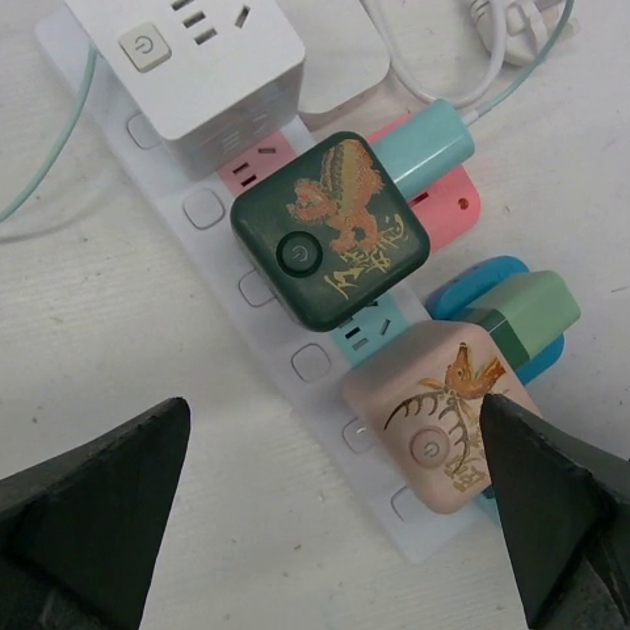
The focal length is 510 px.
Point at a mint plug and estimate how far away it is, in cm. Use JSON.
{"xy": [526, 315], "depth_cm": 21.3}
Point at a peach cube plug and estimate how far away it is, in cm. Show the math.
Location: (441, 427)
Endpoints: (387, 453), (508, 363)
Apparent span = √((508 − 387)² + (453 − 363)²) = 151 px
Real span ≈ 5.7 cm
Distance = focal length × real span ÷ apparent span = 510 × 5.7 ÷ 151 = 19.3 cm
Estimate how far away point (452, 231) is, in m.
0.26
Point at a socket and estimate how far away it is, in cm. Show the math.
Location: (248, 168)
Endpoints: (226, 184), (287, 143)
Apparent span = √((287 − 226)² + (184 − 143)²) = 73 px
Real span ≈ 3.5 cm
Distance = focal length × real span ÷ apparent span = 510 × 3.5 ÷ 73 = 24.5 cm
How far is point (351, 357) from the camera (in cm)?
25.9
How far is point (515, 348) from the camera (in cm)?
21.1
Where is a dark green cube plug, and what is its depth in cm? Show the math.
Location: (330, 229)
Endpoints: (285, 165), (374, 300)
Apparent span = √((374 − 285)² + (300 − 165)²) = 162 px
Real span ≈ 5.5 cm
Distance = focal length × real span ÷ apparent span = 510 × 5.5 ÷ 162 = 17.3 cm
